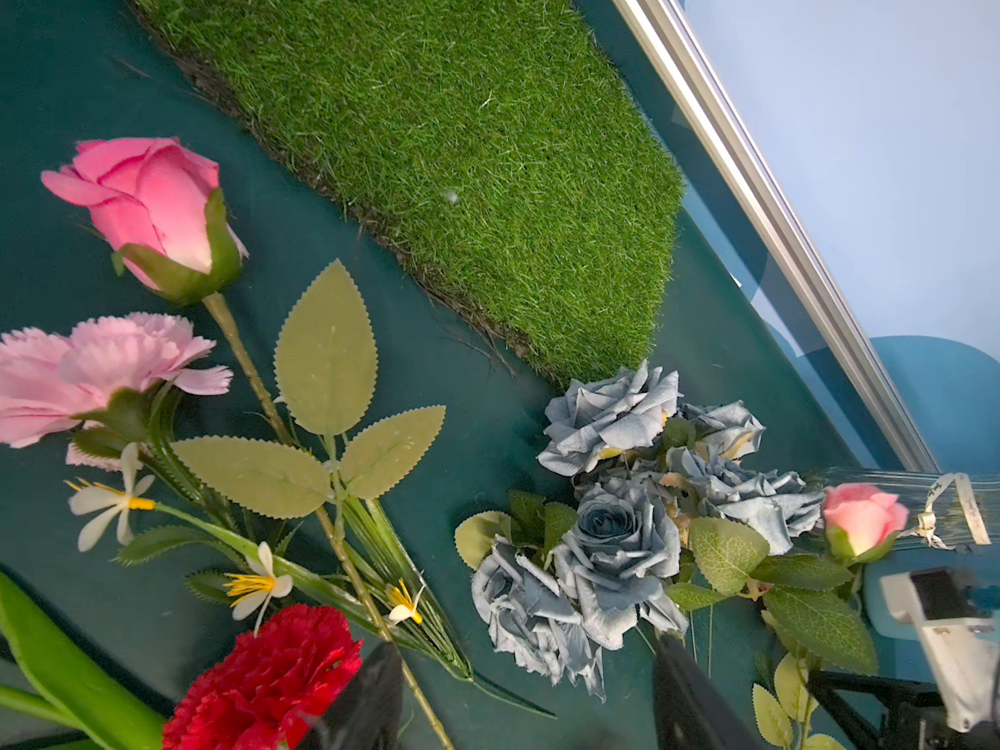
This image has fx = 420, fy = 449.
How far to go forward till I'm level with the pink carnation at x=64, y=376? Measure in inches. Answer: 2.3 inches
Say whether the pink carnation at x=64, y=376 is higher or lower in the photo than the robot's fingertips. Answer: Higher
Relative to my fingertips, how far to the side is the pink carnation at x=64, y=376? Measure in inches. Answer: Left by 5.7 inches
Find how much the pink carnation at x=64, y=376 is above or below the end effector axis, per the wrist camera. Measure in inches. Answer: Up by 1.4 inches
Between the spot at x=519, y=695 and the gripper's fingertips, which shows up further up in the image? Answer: The gripper's fingertips
